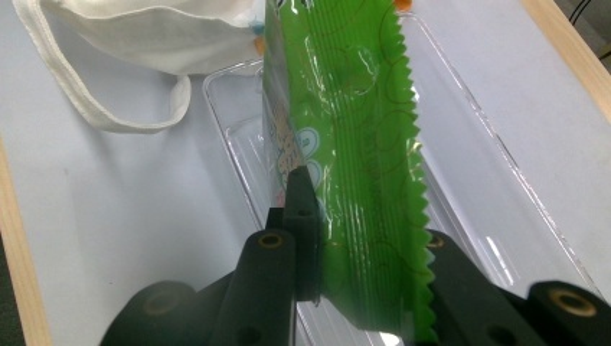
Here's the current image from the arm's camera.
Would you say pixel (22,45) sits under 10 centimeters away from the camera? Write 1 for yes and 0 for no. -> 0
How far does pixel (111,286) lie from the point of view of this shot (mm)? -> roughly 219 millimeters
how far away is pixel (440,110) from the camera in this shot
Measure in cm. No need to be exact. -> roughly 28 centimeters
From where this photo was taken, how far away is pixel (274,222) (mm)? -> roughly 88 millimeters
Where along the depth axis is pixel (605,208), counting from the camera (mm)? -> roughly 273 millimeters
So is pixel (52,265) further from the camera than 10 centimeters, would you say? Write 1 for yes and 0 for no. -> 1
